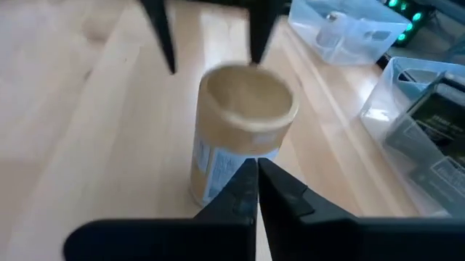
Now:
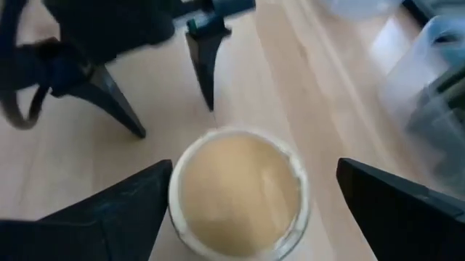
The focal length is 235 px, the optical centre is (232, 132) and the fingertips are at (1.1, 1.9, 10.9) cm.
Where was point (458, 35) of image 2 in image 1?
[416, 77]
